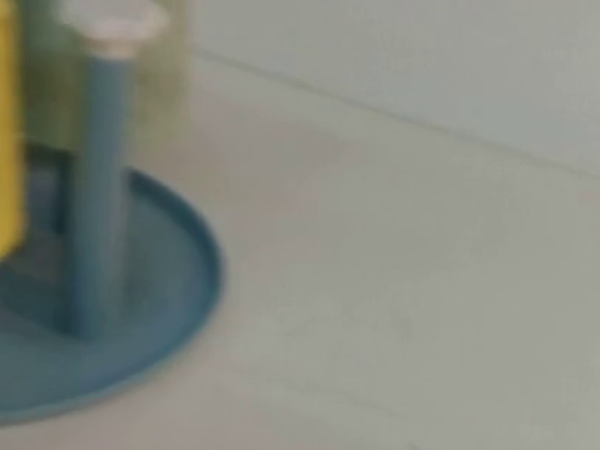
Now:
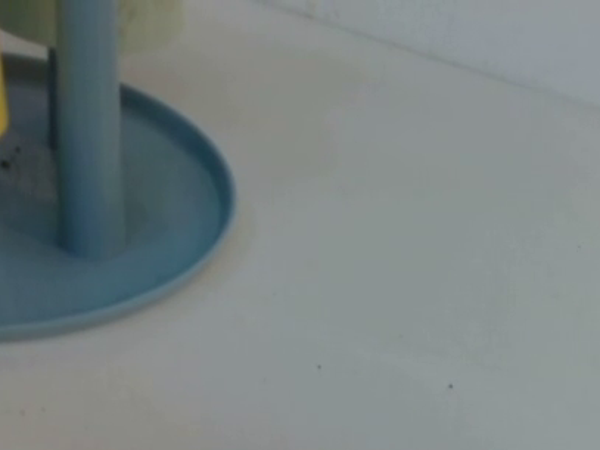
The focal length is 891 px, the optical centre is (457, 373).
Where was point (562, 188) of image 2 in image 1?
[533, 250]
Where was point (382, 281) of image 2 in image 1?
[362, 350]
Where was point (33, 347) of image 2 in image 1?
[40, 428]
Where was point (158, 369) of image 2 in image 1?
[154, 446]
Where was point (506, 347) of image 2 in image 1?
[477, 412]
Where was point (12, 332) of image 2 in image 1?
[21, 415]
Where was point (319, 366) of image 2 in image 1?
[302, 437]
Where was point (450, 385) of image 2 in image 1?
out of view
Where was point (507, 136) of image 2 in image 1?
[482, 200]
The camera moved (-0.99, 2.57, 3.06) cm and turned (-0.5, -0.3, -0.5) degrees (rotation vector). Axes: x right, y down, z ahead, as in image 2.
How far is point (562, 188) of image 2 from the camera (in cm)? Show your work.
In image 1: (533, 250)
Lens distortion: small
Without the rotation = (533, 250) rotated by (0.5, 0.3, 0.5) degrees = (539, 243)
Disparity in y = 243 - 188 = 55 px
Pixels from centre = 243 - 373 = -130 px
Depth = (focal length * move down - pixels from centre * move ahead) / disparity = (891 * 2.57 - (-130) * 3.06) / 55 = (2289.87 - (-397.8)) / 55 = 2687.67 / 55 = 48.9 cm
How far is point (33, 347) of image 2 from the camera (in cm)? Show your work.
In image 1: (40, 428)
Lens distortion: small
Without the rotation = (40, 428) rotated by (0.5, 0.3, 0.5) degrees = (45, 416)
Disparity in y = 416 - 347 = 69 px
Pixels from centre = 416 - 373 = 43 px
Depth = (focal length * move down - pixels from centre * move ahead) / disparity = (891 * 2.57 - 43 * 3.06) / 69 = (2289.87 - 131.58) / 69 = 2158.29 / 69 = 31.3 cm
